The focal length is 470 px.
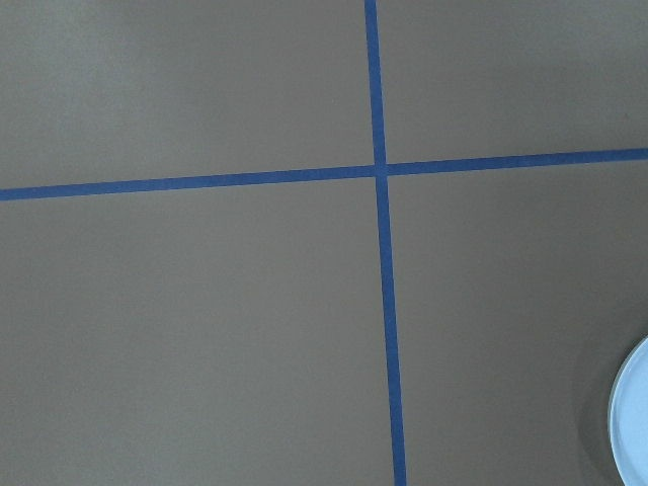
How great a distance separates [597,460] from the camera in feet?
1.274

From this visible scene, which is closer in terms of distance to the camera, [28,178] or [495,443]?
[495,443]

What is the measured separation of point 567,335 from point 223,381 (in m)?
0.295

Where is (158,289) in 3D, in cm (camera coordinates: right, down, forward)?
(-14.8, 3.8, 41.9)

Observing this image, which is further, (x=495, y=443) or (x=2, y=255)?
(x=2, y=255)

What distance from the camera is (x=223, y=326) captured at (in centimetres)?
41.4

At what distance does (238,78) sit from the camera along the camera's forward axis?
42.0 centimetres

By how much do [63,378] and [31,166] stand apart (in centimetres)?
19.4

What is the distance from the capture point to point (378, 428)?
40.2cm

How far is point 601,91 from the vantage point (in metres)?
0.399

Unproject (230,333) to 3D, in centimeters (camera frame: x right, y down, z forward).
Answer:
(-8.3, 7.7, 41.3)

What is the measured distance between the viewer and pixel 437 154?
16.01 inches

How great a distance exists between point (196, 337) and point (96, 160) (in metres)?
0.184

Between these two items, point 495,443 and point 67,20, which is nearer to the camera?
point 495,443

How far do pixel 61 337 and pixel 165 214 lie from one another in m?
0.146

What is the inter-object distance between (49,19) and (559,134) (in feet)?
1.544

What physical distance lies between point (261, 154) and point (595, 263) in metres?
0.299

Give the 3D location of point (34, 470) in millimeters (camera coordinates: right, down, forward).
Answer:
(-260, 202, 420)

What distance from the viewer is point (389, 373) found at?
0.403 m

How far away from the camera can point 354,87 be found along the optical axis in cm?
41.3

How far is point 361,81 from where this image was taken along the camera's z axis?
1.356ft
